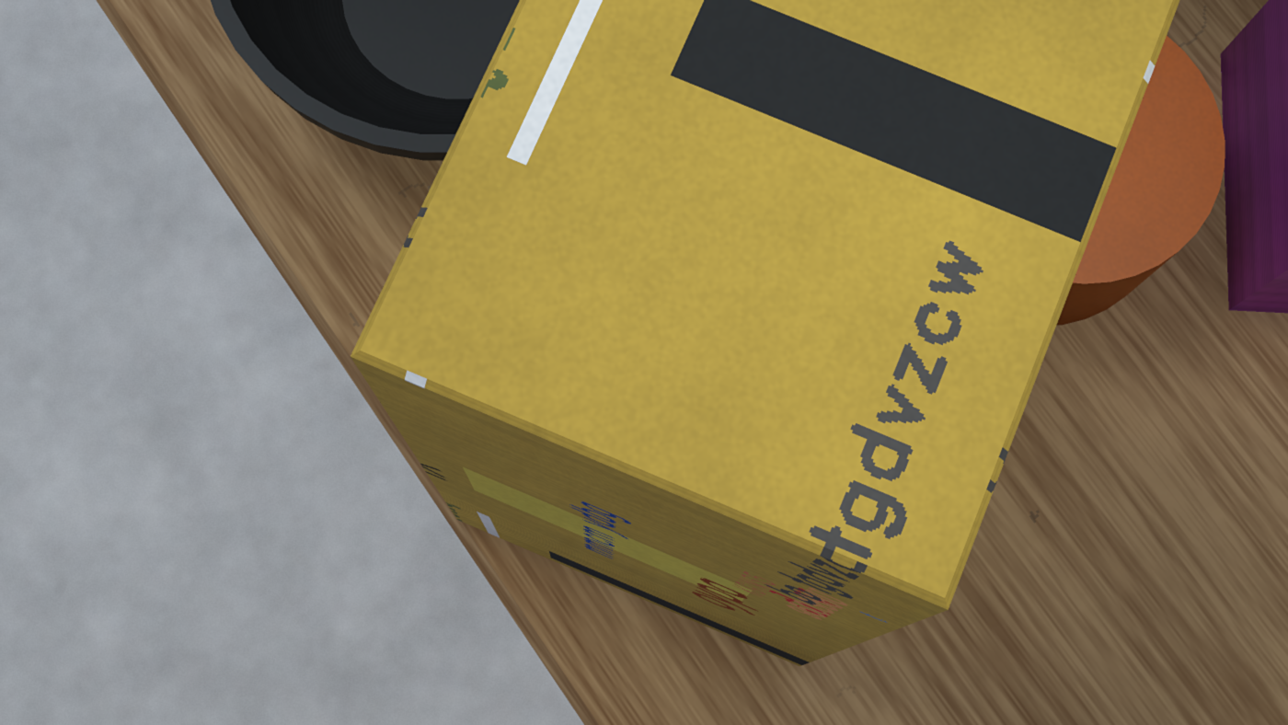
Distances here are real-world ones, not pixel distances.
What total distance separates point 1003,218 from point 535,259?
47mm

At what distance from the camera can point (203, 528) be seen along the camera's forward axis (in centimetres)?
105.7

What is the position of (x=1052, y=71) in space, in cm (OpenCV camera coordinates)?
(4.2, -3.0, 17.2)

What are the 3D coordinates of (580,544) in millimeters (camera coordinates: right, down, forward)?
(-9, 26, 242)

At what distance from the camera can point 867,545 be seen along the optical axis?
162mm

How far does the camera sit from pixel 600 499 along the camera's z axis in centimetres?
18.8

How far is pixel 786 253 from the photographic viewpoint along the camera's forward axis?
0.17 meters

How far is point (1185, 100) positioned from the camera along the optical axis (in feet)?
0.91

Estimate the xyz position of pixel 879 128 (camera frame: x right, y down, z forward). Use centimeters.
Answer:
(2.4, -2.4, 17.1)

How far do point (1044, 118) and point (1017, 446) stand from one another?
0.13 meters

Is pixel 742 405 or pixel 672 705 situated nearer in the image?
pixel 742 405

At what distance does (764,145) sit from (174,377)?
0.96 meters

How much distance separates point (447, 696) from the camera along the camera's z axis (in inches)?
40.86

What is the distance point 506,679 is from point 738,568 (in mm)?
868

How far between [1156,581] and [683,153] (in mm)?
156

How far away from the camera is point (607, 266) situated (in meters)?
0.17

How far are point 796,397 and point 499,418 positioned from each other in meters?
0.03

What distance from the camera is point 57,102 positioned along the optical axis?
111.5 centimetres

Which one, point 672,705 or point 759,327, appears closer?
point 759,327

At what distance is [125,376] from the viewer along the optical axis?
1076 millimetres
